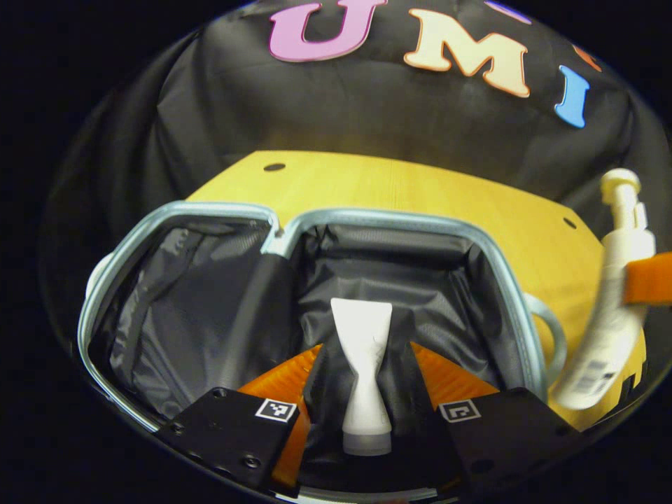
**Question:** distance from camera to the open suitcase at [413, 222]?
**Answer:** 23.0 cm

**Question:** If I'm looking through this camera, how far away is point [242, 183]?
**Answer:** 45.7 cm

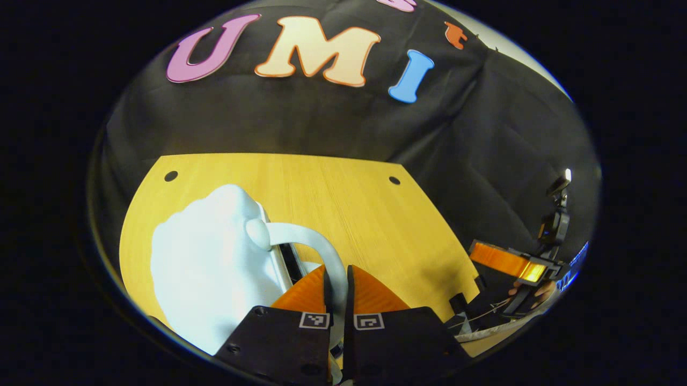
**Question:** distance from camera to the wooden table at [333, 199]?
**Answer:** 52.3 cm

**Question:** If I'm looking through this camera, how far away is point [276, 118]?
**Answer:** 50.7 cm

